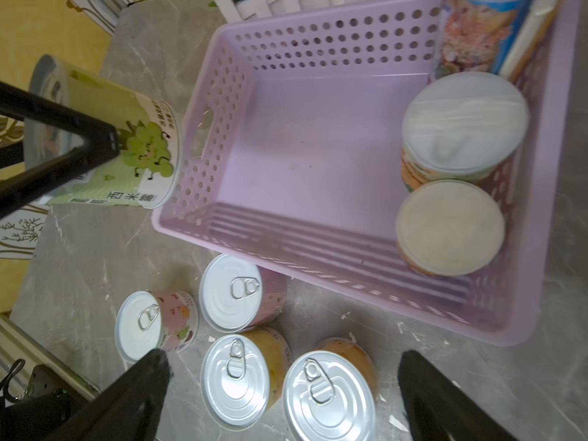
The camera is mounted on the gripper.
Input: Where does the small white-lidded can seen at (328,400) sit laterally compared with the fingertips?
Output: Around 3.9 cm to the right.
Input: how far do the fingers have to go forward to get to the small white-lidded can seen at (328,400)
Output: About 5.6 cm along the axis.
